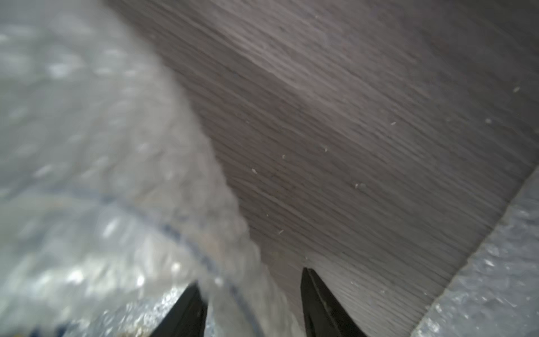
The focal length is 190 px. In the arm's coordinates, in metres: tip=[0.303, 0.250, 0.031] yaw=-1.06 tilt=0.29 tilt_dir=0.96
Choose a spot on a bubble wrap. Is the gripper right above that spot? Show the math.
Bubble wrap: pixel (480, 315)
Going straight down, the gripper lands at: (266, 257)
Offset right in the picture ≈ 0.116 m
Offset up in the picture ≈ -0.022 m
Picture right, in the arm's axes = (cos(yaw), sin(yaw)) = (cos(-1.06), sin(-1.06)) = (0.489, -0.872)
Picture up, in the arm's axes = (-sin(yaw), cos(yaw)) = (0.872, 0.489)
Move = offset right × picture right + offset up × picture up = 0.116 × (0.489, -0.872) + (-0.022) × (0.872, 0.489) = (0.038, -0.112) m
Goal = tip + move = (0.303, 0.250) + (0.038, -0.112) = (0.341, 0.138) m
Length of the move = √(0.038² + (-0.112)²) = 0.118 m
Lined up (within 0.02 m)? 0.118 ≥ 0.02, so no
